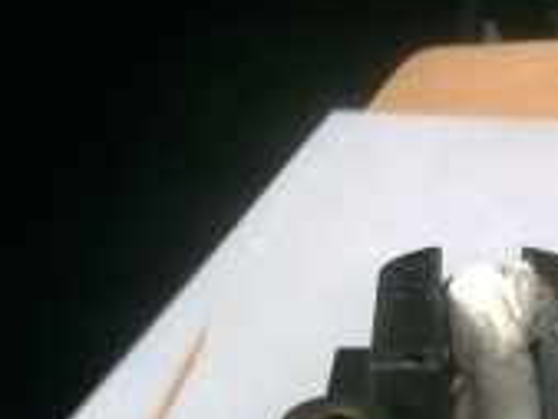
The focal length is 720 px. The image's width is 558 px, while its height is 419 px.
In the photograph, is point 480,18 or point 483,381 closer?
point 483,381

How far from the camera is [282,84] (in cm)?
115.8

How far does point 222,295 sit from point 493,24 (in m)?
1.196

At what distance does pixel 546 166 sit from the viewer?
375 millimetres

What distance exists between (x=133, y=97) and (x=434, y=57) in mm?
540

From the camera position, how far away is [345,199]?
1.602 feet

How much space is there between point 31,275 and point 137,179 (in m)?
0.183

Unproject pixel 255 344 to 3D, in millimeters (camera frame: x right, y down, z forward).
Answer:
(-13, 82, 437)

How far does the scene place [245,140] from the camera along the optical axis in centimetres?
112.1

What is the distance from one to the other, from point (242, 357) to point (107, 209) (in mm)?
614

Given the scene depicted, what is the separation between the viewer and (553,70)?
0.467 metres

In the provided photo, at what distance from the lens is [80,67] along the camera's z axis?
993mm

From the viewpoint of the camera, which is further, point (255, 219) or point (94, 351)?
point (94, 351)

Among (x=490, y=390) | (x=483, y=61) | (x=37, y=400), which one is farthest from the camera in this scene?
(x=37, y=400)

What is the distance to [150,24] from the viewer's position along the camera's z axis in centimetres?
103.9

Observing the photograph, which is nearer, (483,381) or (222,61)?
(483,381)

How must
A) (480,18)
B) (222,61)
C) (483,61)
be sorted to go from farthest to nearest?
(480,18) > (222,61) > (483,61)

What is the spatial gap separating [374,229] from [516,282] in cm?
34.0

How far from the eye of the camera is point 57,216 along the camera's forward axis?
98.4 cm

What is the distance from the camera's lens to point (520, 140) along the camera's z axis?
1.330 ft

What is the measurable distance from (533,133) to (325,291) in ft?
0.503

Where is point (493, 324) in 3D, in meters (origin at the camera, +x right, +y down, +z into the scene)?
(0.028, 0.015, 0.092)

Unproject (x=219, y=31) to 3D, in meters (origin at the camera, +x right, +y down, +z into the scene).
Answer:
(-0.079, -0.256, 1.097)
